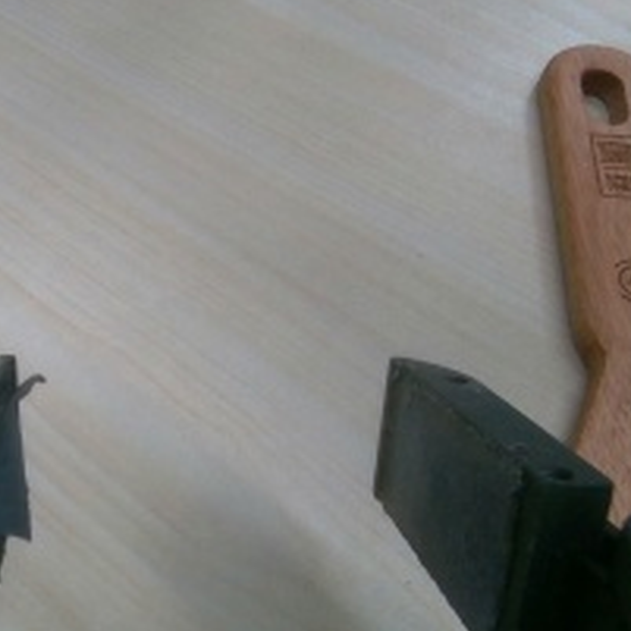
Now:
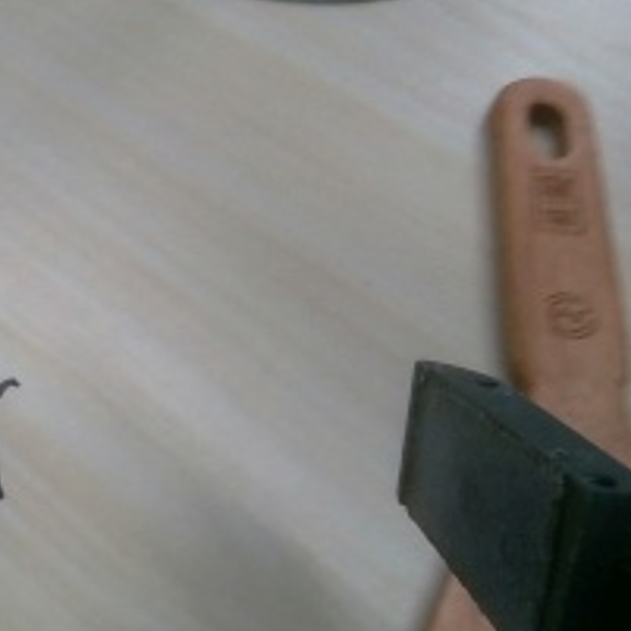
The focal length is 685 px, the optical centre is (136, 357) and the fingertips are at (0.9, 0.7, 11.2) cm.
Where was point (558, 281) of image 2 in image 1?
[626, 247]
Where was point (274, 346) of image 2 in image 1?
[327, 321]
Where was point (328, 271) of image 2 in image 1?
[378, 244]
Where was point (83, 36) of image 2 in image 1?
[116, 18]
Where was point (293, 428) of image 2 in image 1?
[351, 404]
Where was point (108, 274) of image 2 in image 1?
[151, 252]
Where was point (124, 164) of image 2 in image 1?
[163, 142]
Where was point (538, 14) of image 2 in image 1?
out of view
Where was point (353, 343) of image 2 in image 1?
[408, 316]
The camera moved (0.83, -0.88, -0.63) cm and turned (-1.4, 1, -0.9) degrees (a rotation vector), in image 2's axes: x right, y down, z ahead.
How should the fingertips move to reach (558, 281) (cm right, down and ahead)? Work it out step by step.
Match in image 1: (626, 247)
Lens distortion: small
Corrected for the turn = (626, 247) rotated by (1.4, -1, 0.9) degrees = (612, 239)
Disparity in x = 612 - 558 = 54 px
Pixels from centre = 612 - 136 = 476 px
Depth = (focal length · move right - pixels from centre · move ahead) / disparity = (685 · 0.83 - 476 · (-0.63)) / 54 = (568.55 - (-299.88)) / 54 = 868.43 / 54 = 16.1 cm
Right of the camera = (x - centre x) · depth / focal length = (558 - 136) · 16.1 / 685 = 9.9 cm
Down from the camera = (y - centre y) · depth / focal length = (281 - 357) · 16.1 / 685 = -1.8 cm
Offset = (right, down, depth) - fingertips = (9.9, -1.8, 16.1) - (0.9, 0.7, 11.2) = (9.0, -2.5, 4.9) cm
Between the fingers? no
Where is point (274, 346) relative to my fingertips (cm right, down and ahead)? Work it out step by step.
Match in image 1: (327, 321)
Lens distortion: small
Corrected for the turn = (327, 321) rotated by (1.4, -1, 0.9) degrees = (315, 307)
Disparity in x = 315 - 274 = 41 px
Pixels from centre = 315 - 136 = 179 px
Depth = (focal length · move right - pixels from centre · move ahead) / disparity = (685 · 0.83 - 179 · (-0.63)) / 41 = (568.55 - (-112.77)) / 41 = 681.32 / 41 = 16.6 cm
Right of the camera = (x - centre x) · depth / focal length = (274 - 136) · 16.6 / 685 = 3.3 cm
Down from the camera = (y - centre y) · depth / focal length = (346 - 357) · 16.6 / 685 = -0.3 cm
Offset = (right, down, depth) - fingertips = (3.3, -0.3, 16.6) - (0.9, 0.7, 11.2) = (2.4, -1.0, 5.4) cm
Between the fingers? no
